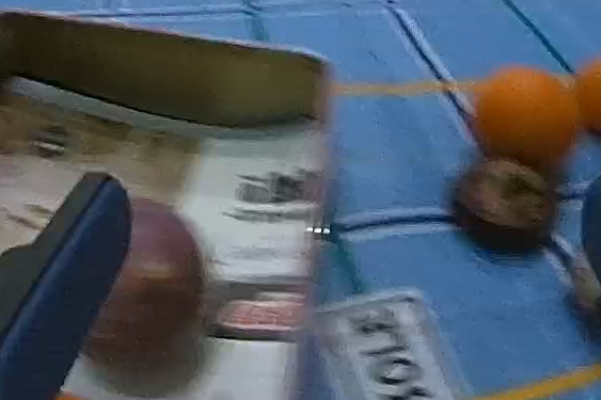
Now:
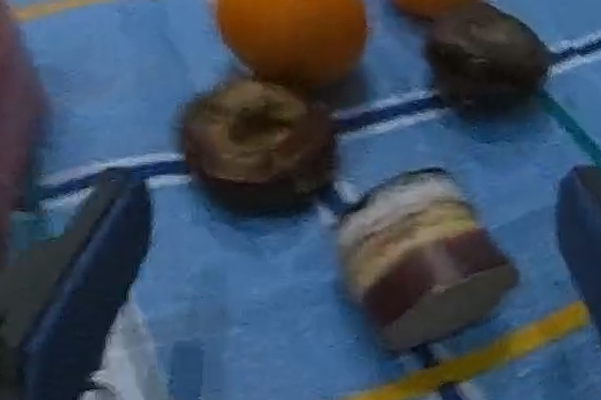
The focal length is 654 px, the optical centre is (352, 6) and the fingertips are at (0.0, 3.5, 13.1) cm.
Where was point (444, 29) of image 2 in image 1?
out of view
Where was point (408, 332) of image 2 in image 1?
out of view
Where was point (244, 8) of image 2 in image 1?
[503, 110]
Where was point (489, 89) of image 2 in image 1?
out of view
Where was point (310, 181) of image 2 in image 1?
[543, 232]
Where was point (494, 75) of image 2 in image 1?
out of view
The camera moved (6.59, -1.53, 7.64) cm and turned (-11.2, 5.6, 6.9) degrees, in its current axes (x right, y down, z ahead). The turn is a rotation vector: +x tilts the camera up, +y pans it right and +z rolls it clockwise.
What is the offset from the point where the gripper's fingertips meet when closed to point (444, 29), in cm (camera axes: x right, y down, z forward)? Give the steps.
In image 1: out of view, so can't triangulate
Depth ≈ 19.3 cm
Right of the camera = (x - centre x) · depth / focal length = (444 - 352) · 19.3 / 654 = 2.7 cm
Down from the camera = (y - centre y) · depth / focal length = (29 - 6) · 19.3 / 654 = 0.7 cm
From the fingertips = (right, down, depth) - fingertips = (2.7, 0.7, 19.3) - (0.0, 3.5, 13.1) = (2.7, -2.8, 6.2) cm
Between the fingers? no
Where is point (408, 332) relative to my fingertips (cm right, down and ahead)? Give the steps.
In image 1: out of view, so can't triangulate
Depth ≈ 12.5 cm
Right of the camera ≈ 1.2 cm
Down from the camera ≈ 6.9 cm
From the fingertips = (right, down, depth) - fingertips = (1.2, 6.9, 12.5) - (0.0, 3.5, 13.1) = (1.2, 3.4, -0.6) cm
Between the fingers? no
